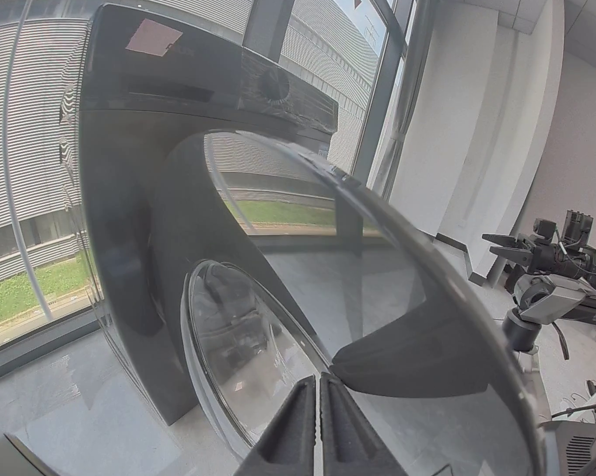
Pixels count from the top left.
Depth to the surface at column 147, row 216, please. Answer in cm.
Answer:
about 29.1 cm
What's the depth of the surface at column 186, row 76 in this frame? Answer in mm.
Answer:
about 251 mm
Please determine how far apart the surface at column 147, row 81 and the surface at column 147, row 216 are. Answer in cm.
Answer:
about 17.7 cm
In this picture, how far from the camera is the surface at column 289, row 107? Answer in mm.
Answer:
about 439 mm
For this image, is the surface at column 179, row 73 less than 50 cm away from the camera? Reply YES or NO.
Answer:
YES
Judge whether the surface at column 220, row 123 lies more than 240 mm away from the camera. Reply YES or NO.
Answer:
YES
